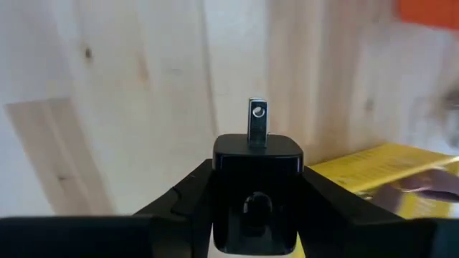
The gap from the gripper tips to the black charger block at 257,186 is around 28 mm.
